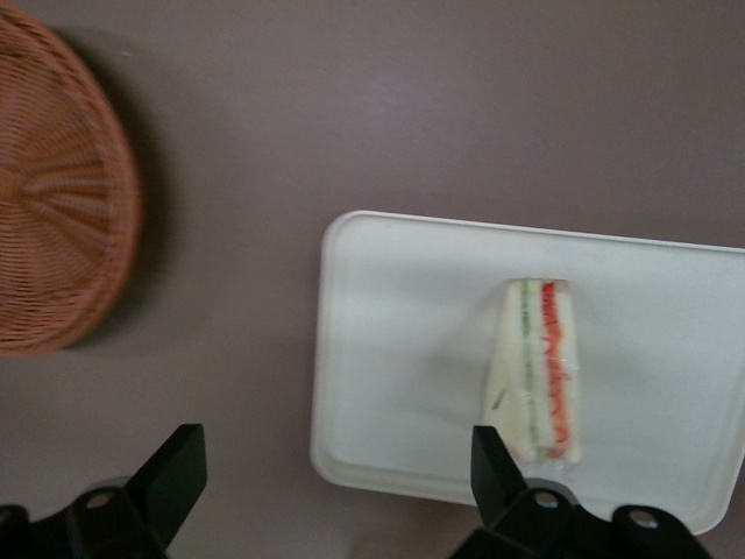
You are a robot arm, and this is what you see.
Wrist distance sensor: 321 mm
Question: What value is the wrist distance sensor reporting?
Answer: 321 mm

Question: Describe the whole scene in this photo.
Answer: A plain grayish-brown surface holds a pale rectangular tray with a wrapped sandwich-like item on it, and a round woven wicker item is partly visible on the left. Two black gripper fingers reach in from the bottom edge.

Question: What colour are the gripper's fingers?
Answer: Black

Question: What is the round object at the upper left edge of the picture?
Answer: It is a woven wicker basket.

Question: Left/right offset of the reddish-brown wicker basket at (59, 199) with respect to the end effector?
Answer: left: 26.6 cm

